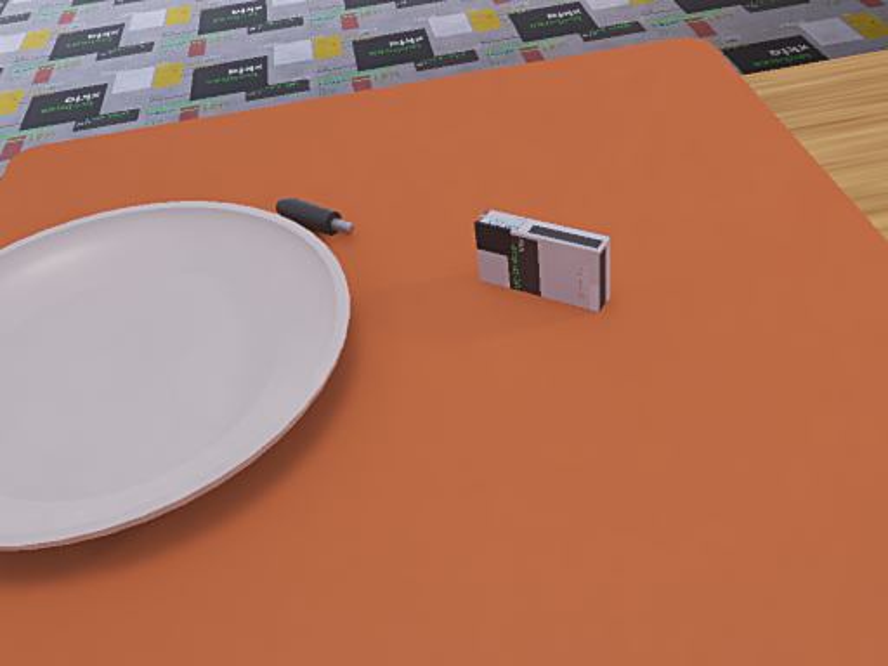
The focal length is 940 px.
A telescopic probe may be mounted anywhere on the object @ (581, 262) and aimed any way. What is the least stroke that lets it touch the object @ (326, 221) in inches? 2.8 in
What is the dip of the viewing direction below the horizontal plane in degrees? 40 deg
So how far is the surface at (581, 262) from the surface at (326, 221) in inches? 5.1 in
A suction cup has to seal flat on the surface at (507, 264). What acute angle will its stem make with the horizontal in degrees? 0 deg
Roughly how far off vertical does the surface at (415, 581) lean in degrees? 90 deg
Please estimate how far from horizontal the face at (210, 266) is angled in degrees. 19 deg
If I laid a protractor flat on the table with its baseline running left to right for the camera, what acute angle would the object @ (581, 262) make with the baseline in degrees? 31 deg
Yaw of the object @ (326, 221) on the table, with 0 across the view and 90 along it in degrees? 36 deg
